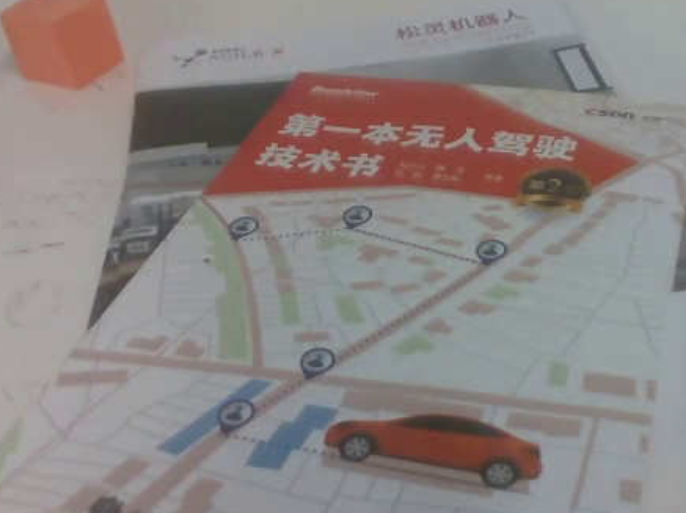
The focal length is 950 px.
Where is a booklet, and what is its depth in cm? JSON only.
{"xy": [347, 432], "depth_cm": 27.1}
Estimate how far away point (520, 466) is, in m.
0.260
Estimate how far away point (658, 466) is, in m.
0.265
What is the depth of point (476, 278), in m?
0.314
